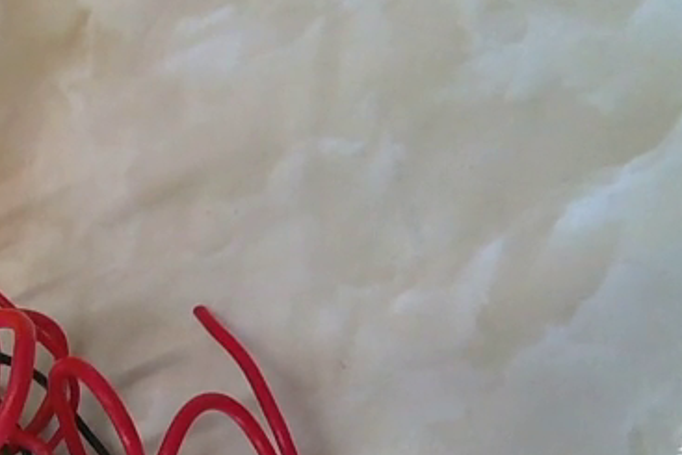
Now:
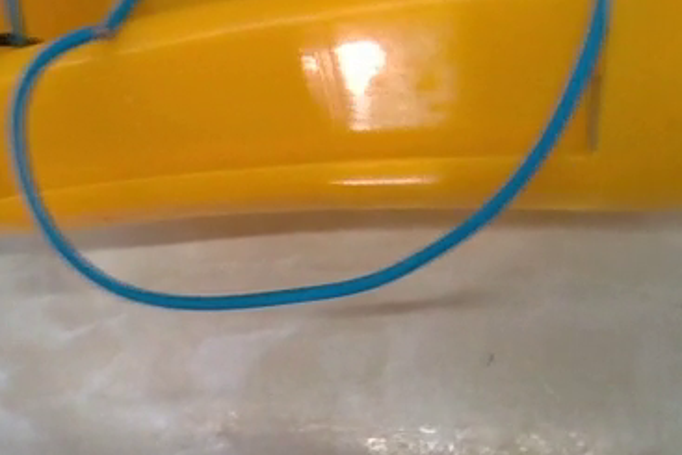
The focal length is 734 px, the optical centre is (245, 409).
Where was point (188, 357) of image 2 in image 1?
out of view
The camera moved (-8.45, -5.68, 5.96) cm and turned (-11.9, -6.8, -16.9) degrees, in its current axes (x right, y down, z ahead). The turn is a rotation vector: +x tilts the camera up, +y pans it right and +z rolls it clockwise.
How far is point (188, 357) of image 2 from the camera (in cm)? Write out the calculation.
Same point in image 1: out of view, so can't triangulate
Estimated depth ≈ 14.3 cm
